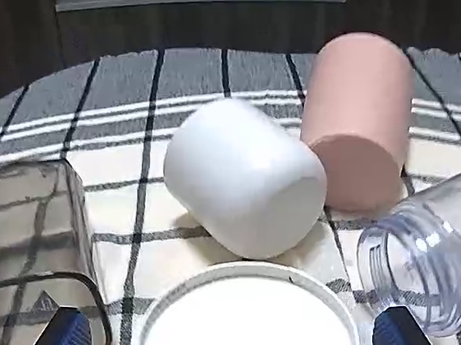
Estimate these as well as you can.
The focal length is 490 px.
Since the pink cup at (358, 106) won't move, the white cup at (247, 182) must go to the right in the image to meet it.
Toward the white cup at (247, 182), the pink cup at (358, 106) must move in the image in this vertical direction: down.
